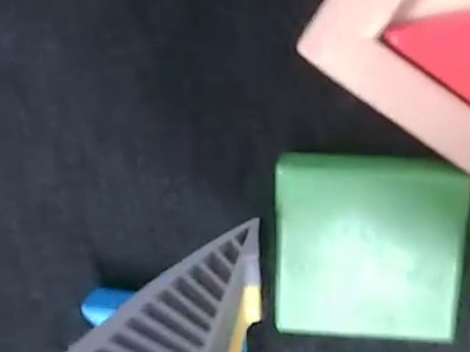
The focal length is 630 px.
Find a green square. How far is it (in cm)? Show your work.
Pixel: (371, 227)
Edge pixels: (277, 241), (462, 252)
Size in the image = sqrt((462 - 277)^2 + (252 - 241)^2) = 185 px
True size: about 3.3 cm
Depth = focal length * true size / size in the image = 630 * 3.3 / 185 = 11.2 cm
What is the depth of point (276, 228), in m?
0.121
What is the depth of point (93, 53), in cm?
11.3
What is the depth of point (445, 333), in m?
0.118
